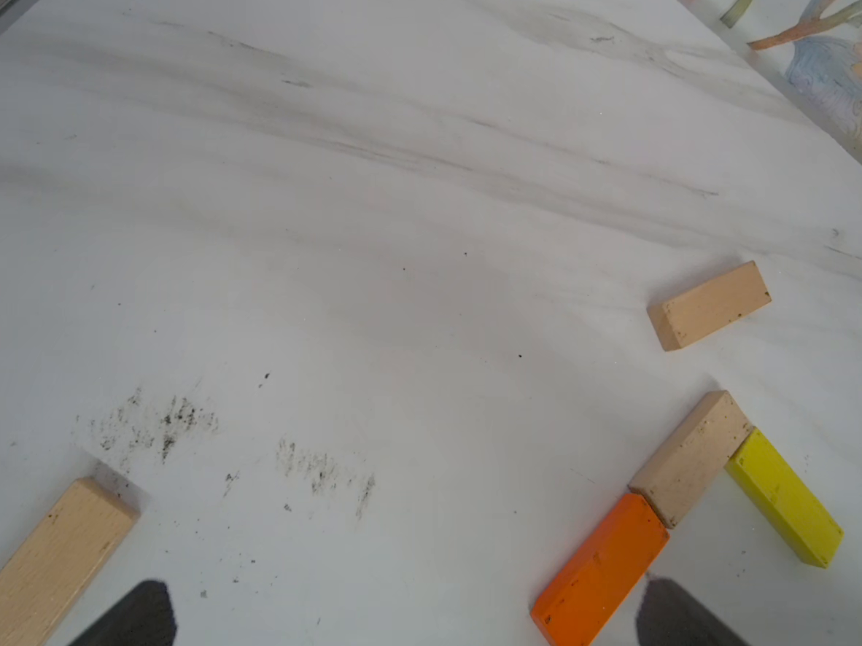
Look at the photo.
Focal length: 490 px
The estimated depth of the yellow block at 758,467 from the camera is 30.3 cm.
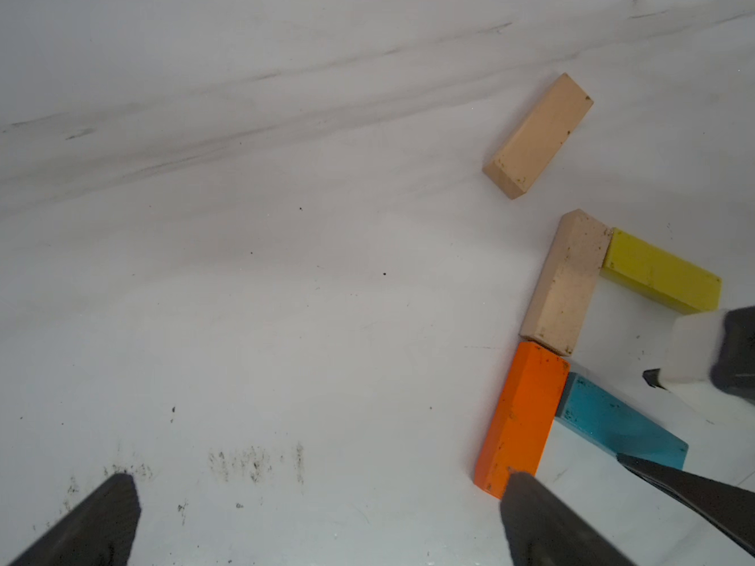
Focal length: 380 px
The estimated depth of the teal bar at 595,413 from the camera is 23.6 cm.
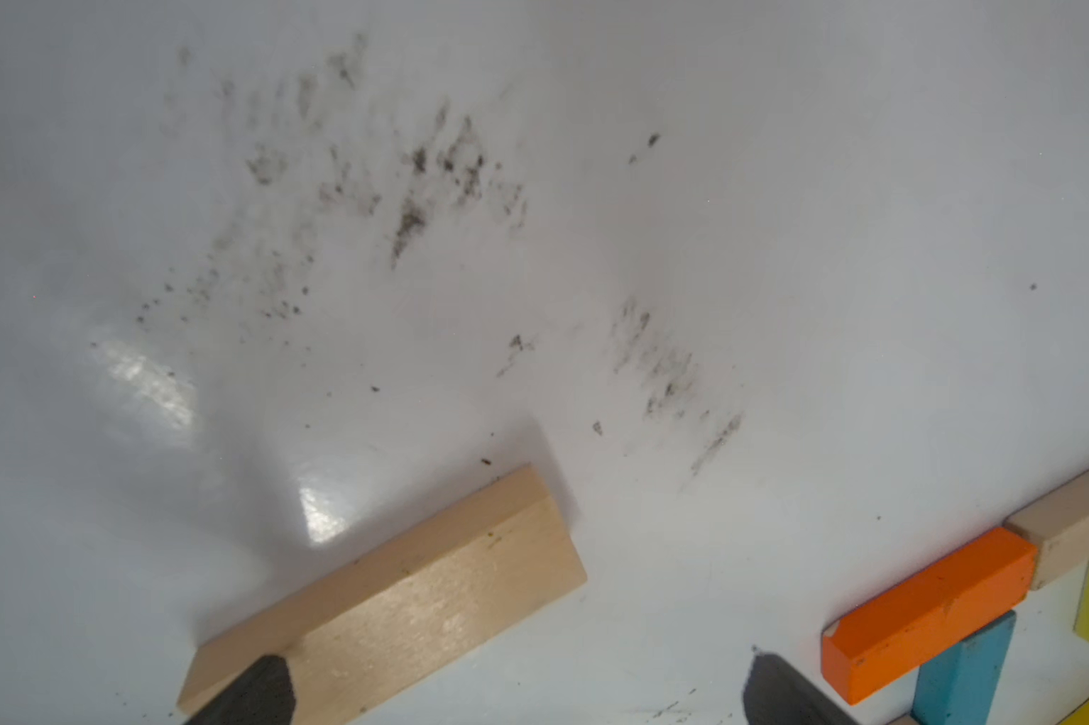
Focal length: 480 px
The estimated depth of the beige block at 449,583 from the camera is 10.8 cm.
